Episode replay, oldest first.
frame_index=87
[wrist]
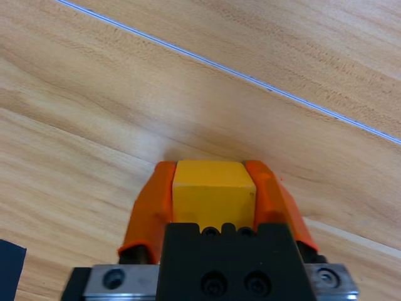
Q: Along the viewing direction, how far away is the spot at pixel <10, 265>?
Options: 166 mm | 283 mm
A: 166 mm
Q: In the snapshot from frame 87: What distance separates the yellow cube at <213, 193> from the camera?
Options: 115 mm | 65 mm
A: 115 mm
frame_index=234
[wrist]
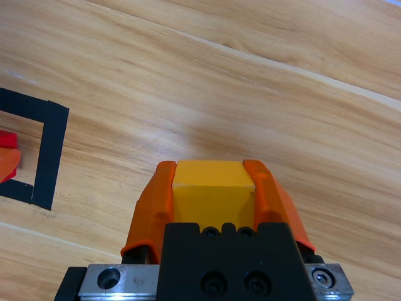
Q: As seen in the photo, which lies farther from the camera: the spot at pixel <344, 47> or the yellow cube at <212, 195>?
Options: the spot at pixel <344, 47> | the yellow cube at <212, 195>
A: the spot at pixel <344, 47>
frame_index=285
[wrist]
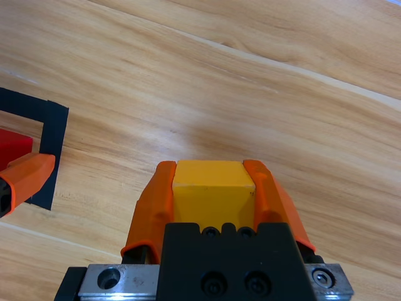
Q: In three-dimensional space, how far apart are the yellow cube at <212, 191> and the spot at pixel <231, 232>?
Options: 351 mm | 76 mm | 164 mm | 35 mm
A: 35 mm
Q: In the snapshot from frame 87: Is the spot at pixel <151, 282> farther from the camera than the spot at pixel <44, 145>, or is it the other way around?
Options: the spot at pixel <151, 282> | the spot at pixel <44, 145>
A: the spot at pixel <44, 145>
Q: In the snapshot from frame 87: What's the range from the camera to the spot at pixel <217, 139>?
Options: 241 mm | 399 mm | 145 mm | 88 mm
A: 145 mm
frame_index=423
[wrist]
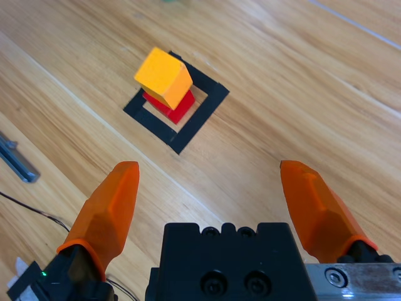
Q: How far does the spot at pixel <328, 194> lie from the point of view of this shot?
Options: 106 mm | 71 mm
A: 106 mm
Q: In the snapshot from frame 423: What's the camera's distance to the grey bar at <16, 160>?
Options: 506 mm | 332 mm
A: 332 mm
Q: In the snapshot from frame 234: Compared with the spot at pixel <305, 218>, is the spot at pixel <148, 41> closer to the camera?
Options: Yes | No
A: Yes
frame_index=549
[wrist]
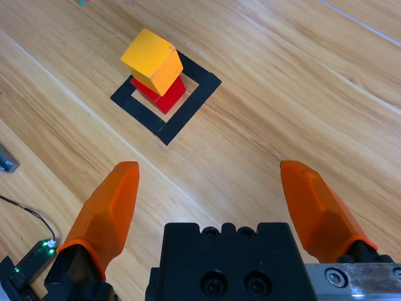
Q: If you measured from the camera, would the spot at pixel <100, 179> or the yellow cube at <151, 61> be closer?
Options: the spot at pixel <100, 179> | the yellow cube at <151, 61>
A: the yellow cube at <151, 61>
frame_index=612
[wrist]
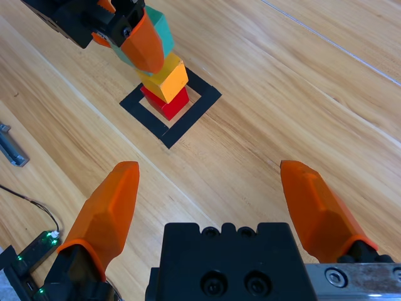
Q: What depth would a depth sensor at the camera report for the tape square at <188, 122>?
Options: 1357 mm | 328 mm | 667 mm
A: 328 mm
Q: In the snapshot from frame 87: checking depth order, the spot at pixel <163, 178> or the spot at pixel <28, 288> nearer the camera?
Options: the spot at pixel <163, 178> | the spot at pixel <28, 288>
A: the spot at pixel <163, 178>
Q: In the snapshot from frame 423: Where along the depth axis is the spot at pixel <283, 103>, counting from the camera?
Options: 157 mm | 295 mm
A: 295 mm
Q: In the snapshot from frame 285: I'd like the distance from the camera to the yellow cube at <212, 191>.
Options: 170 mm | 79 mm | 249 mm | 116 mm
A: 116 mm
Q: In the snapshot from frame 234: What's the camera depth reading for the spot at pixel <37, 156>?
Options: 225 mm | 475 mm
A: 225 mm
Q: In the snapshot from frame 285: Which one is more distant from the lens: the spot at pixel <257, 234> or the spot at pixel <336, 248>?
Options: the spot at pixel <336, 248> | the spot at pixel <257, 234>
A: the spot at pixel <336, 248>
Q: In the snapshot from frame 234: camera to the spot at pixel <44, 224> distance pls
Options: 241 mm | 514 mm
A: 241 mm
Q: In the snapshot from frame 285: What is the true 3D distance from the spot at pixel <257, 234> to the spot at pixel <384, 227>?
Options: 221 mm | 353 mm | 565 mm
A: 221 mm
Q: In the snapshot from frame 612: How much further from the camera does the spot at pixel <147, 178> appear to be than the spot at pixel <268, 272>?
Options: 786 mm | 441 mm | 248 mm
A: 248 mm
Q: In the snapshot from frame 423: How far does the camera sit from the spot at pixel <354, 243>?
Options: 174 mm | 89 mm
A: 89 mm
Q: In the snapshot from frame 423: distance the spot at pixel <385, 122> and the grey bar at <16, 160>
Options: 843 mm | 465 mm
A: 465 mm
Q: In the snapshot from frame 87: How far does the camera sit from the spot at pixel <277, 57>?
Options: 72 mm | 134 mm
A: 134 mm
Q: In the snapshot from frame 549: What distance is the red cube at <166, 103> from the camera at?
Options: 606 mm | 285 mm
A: 285 mm
